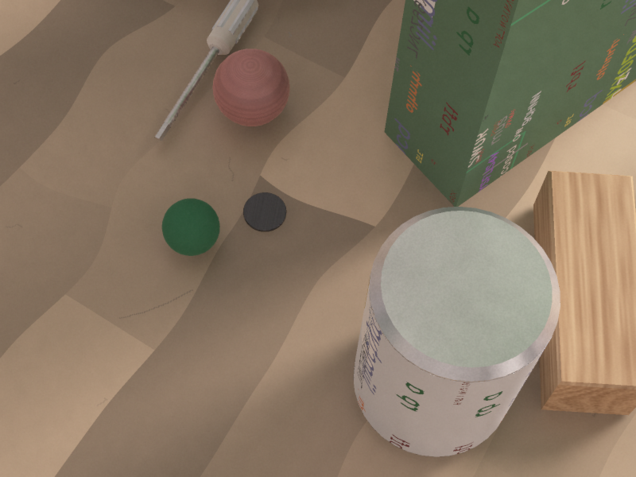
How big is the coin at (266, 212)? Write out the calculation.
Physical size ≈ 2.1 cm
Edges: (243, 212), (285, 212)
Size in the image = 285 - 243 = 42 px
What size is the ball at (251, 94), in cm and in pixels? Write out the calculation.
Physical size ≈ 3.9 cm
Edges: (251, 48), (251, 126)
Size in the image = 126 - 48 = 78 px
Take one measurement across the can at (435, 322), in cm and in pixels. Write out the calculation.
Physical size ≈ 7.2 cm
Edges: (369, 283), (527, 377)
Size in the image = sqrt((527 - 369)^2 + (377 - 283)^2) = 184 px
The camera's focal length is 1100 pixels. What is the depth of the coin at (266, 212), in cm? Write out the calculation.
Depth = focal length * physical size / size in the image = 1100 * 2.1 / 42 = 55.0 cm
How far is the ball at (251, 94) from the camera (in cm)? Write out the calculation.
Depth = focal length * physical size / size in the image = 1100 * 3.9 / 78 = 55.0 cm
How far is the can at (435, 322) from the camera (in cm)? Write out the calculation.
Depth = focal length * physical size / size in the image = 1100 * 7.2 / 184 = 43.0 cm
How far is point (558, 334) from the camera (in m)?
0.49
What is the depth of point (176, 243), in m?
0.53
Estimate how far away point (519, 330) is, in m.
0.41
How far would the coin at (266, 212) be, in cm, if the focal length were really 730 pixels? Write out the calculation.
Depth = focal length * physical size / size in the image = 730 * 2.1 / 42 = 36.5 cm
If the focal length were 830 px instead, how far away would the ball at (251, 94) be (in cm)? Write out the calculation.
Depth = focal length * physical size / size in the image = 830 * 3.9 / 78 = 41.5 cm
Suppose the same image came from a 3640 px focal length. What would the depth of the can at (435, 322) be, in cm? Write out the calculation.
Depth = focal length * physical size / size in the image = 3640 * 7.2 / 184 = 142.4 cm
